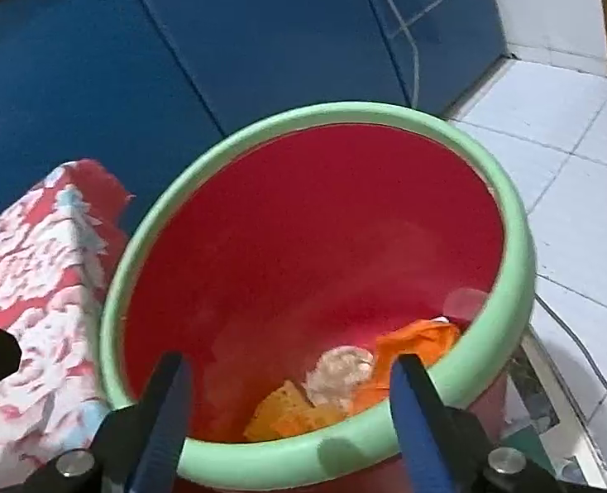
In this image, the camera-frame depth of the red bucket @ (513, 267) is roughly 202 millimetres.
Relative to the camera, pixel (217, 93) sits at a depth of 766 millimetres.
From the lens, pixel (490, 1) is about 1072 millimetres away.
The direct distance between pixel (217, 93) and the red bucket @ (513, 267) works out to 655 millimetres.
